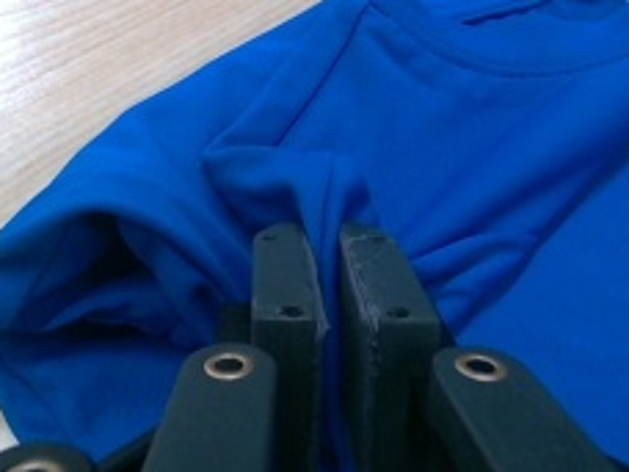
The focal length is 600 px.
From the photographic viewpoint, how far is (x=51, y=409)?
0.281 ft

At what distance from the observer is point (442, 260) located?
0.348 ft

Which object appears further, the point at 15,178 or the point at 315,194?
the point at 15,178

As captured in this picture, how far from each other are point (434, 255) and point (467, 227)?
11 mm

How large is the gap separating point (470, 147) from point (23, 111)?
0.343ft

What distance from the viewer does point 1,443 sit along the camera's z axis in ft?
0.29

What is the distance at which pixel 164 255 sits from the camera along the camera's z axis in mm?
93

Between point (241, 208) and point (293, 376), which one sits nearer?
point (293, 376)

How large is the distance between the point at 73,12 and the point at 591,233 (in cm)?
14.1

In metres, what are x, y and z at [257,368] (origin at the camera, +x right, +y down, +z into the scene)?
(-0.007, 0.015, 0.069)

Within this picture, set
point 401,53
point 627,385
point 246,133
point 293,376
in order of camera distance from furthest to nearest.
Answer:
point 401,53 → point 246,133 → point 627,385 → point 293,376

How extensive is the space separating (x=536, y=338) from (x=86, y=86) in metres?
0.12

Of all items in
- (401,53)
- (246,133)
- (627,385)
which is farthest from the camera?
(401,53)

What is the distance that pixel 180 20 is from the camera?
0.16 meters

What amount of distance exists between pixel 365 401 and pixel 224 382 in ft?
0.07

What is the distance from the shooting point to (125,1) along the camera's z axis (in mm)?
164

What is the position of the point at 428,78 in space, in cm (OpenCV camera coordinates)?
(2.7, -3.7, 14.4)

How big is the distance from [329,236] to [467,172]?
0.04m

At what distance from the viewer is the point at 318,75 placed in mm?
139

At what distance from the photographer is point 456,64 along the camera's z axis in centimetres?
14.8

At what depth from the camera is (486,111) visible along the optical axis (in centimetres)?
13.8

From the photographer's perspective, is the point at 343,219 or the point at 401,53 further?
the point at 401,53

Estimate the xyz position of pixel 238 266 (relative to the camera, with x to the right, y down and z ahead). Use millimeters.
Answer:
(-12, 5, 96)
